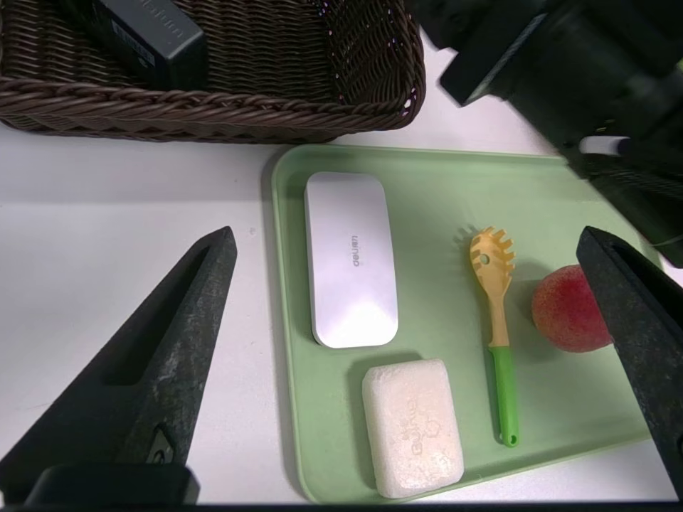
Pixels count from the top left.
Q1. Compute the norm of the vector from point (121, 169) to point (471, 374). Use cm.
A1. The real-world distance between point (121, 169) and point (471, 374) is approximately 30.6 cm.

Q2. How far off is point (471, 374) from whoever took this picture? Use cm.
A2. The photo places point (471, 374) at a depth of 36.2 cm.

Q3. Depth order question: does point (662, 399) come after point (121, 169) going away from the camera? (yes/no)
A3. No.

